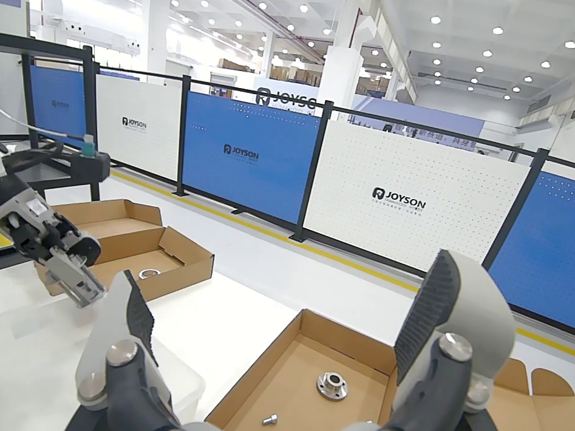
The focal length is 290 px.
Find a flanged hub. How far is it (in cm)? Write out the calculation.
Pixel: (333, 387)
Edges: (317, 386), (347, 386)
Span in the image = 347 - 317 = 30 px
True span ≈ 5.0 cm
Distance from the camera = focal length × true span / span in the image = 290 × 5.0 / 30 = 48.3 cm
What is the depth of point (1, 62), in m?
2.925
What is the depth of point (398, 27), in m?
4.433
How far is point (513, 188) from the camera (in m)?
1.217
